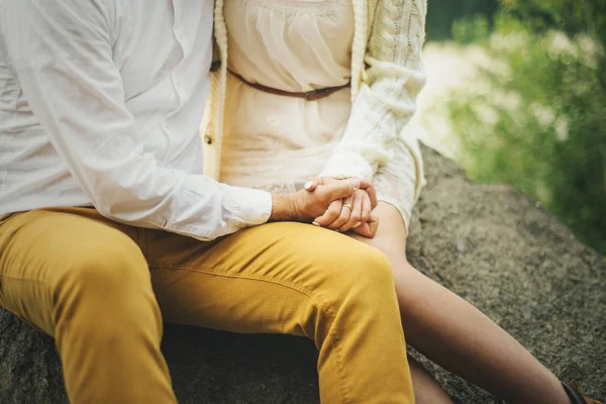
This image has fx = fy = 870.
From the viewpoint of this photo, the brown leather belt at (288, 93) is 1412 mm away.
